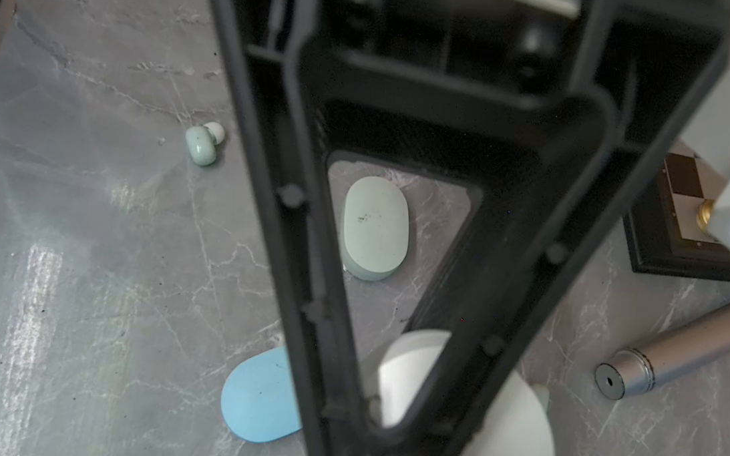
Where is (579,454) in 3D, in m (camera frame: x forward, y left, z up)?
(0.274, -0.144, -0.143)

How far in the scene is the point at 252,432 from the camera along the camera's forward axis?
214 millimetres

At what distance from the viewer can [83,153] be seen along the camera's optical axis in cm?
27.1

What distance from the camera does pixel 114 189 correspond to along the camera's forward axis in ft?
0.876

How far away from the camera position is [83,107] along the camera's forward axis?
11.05 inches

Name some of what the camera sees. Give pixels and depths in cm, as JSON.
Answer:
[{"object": "mint case", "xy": [375, 225], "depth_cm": 27.0}, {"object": "blue case", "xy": [259, 400], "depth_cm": 21.9}, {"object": "mint earbud", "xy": [202, 145], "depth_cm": 27.7}]

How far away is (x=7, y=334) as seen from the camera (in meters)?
0.229

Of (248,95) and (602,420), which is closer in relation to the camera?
(248,95)

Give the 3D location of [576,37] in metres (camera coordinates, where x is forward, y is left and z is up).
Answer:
(0.049, -0.023, 0.019)

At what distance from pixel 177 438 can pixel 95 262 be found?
96mm

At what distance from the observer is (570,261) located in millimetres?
53

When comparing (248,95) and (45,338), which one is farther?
(45,338)

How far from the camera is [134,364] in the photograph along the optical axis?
0.236 metres

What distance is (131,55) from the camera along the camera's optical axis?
0.301 m

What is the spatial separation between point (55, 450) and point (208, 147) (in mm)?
161

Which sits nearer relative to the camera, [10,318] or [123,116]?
[10,318]

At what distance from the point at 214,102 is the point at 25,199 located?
0.111 metres

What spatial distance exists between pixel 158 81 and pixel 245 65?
0.277 m
